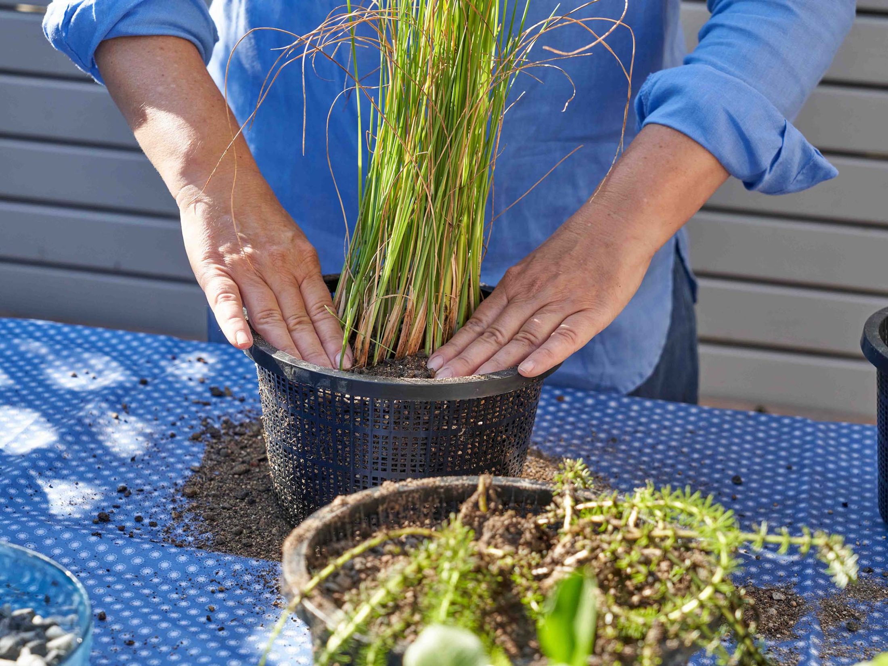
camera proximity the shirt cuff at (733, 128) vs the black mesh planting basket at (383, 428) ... the black mesh planting basket
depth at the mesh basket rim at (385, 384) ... 86.6 centimeters
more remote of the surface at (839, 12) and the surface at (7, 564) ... the surface at (839, 12)
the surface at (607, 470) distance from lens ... 108.2 centimeters
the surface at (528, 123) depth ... 125.5 centimeters
